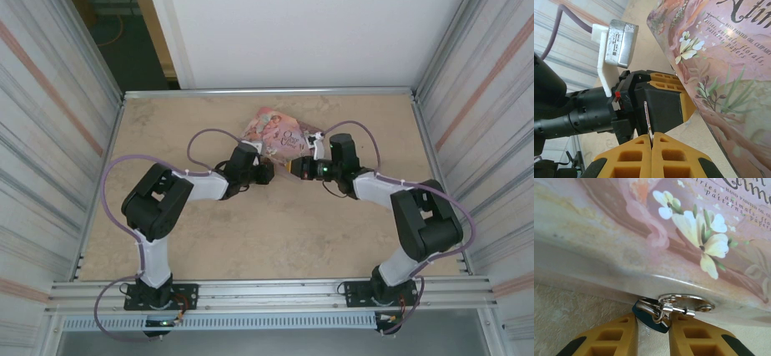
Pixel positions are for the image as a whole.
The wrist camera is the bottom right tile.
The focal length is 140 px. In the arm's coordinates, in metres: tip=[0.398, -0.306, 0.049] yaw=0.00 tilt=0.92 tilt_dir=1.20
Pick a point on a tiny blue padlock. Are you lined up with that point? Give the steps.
Tiny blue padlock: at (649, 318)
Spot straight below the gripper: (652, 318)
Error right in the picture ≈ -0.006 m
Error up in the picture ≈ 0.000 m
Picture right, in the arm's axes = (cos(yaw), sin(yaw)) = (cos(0.00), sin(0.00)) = (1.000, 0.000)
Picture up, in the arm's axes = (-sin(yaw), cos(yaw)) = (0.000, 1.000)
Move = error right × picture right + error up × picture up = -0.006 × (1.000, 0.000) + 0.000 × (0.000, 1.000) = (-0.006, 0.000) m
New position = tip + move = (0.398, -0.306) + (-0.006, 0.000) = (0.392, -0.306) m
Distance to move = √((-0.006)² + 0.000²) = 0.006 m
Lined up (within 0.02 m)? 0.006 < 0.02, so yes
